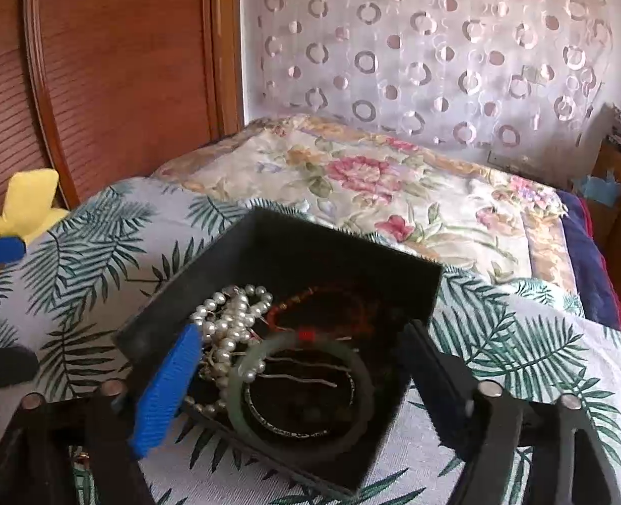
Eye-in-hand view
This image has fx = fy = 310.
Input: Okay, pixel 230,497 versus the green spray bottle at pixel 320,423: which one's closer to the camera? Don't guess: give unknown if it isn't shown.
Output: unknown
Input: Locate the black open box and estimate the distance from the camera (mm). Don't guess: give unknown if it isn't shown.
Output: 338,258, 188mm
Input: camera to pixel 472,32 distance pls
In mm, please. Digits only.
Output: 1250
Input: If you measured straight from pixel 186,57 to the leaf-print cloth at pixel 66,268 with a ruler, what would you get, in mm? Digits only. Don't guess: give unknown if it isn't shown.
Output: 1037
